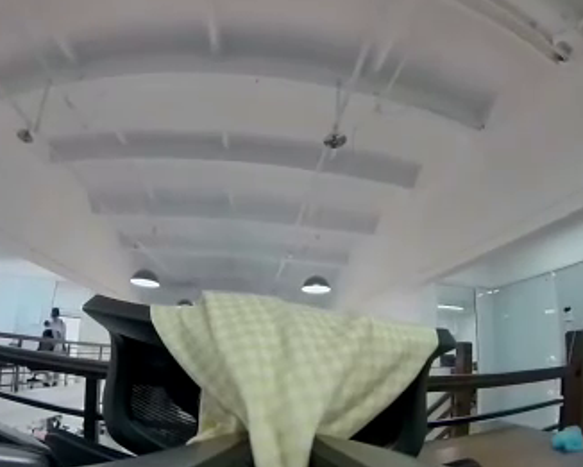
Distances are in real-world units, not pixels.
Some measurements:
Kindly provide the distance between point (498, 120) and point (485, 308).
=> ~305 centimeters
What's the length of the vector from point (254, 387) to point (449, 237)?
=> ~362 centimeters
Is point (249, 287) or point (498, 120) the nearer one?
=> point (498, 120)
I need the actual distance from point (249, 287) to point (476, 451), not the on-screen one.
=> ~595 centimeters
Can you tell how far point (254, 387) is from the camera?
=> ~9 centimeters
Give me the depth of point (449, 237).
=> ~312 centimeters
